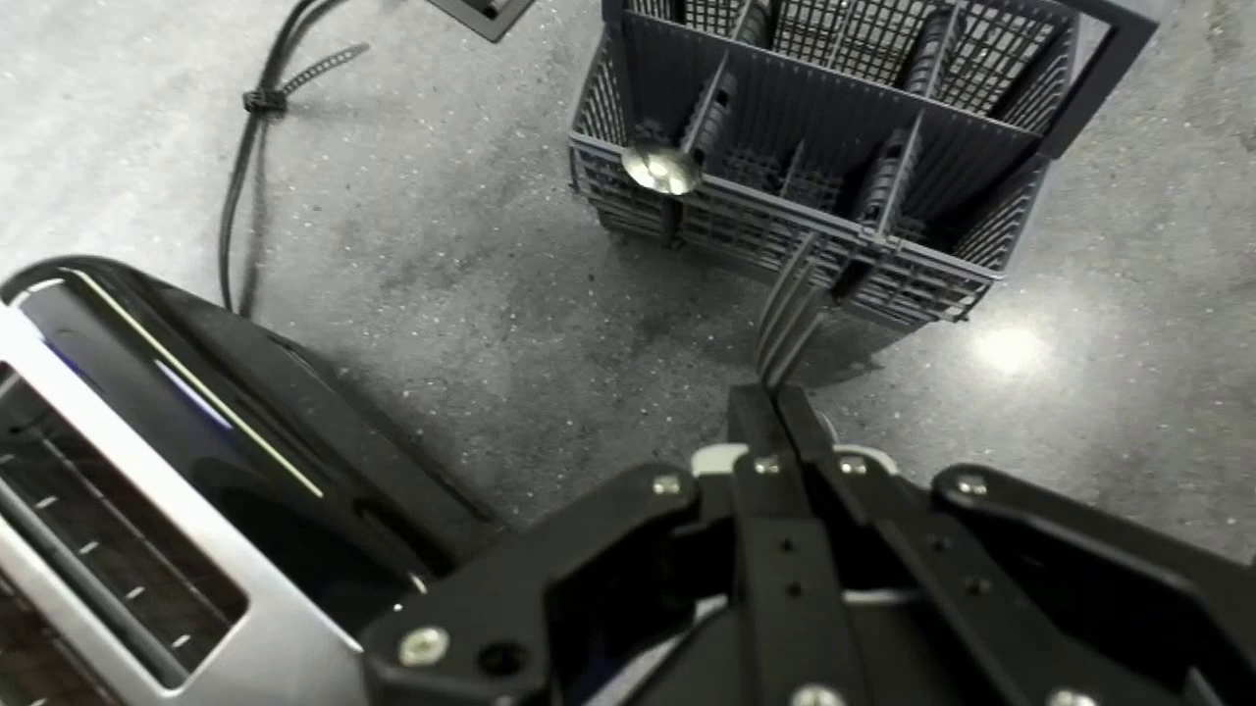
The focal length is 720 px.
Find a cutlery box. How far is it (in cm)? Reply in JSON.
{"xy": [785, 113], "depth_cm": 39.3}
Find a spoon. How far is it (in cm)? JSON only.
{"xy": [662, 170], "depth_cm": 31.9}
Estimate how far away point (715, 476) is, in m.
0.132
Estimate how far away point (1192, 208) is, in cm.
44.6
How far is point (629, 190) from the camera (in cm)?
38.7
